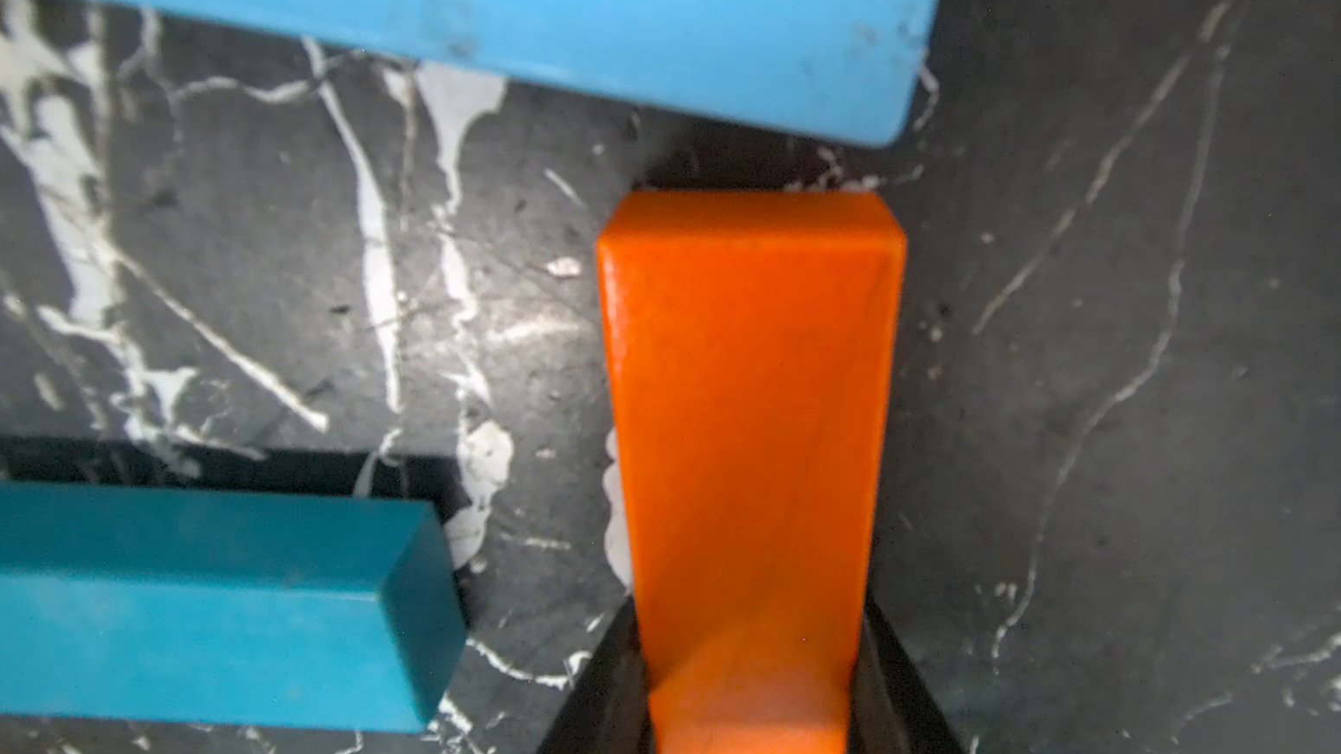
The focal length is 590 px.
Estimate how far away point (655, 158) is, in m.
0.06
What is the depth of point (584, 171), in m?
0.06
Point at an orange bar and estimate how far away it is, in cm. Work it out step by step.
Position in the image: (728, 490)
Edges: (624, 496), (875, 496)
Size in pixels = 875 − 624 = 251 px
Real size ≈ 2.8 cm
Distance = focal length × real size ÷ size in pixels = 590 × 2.8 ÷ 251 = 6.6 cm
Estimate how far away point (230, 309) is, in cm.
7.2
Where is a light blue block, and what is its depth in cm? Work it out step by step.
Position in the image: (125, 603)
Edges: (195, 721), (206, 492)
Size in pixels = √((206 − 195)² + (721 − 492)²) = 229 px
Real size ≈ 3.1 cm
Distance = focal length × real size ÷ size in pixels = 590 × 3.1 ÷ 229 = 8.0 cm
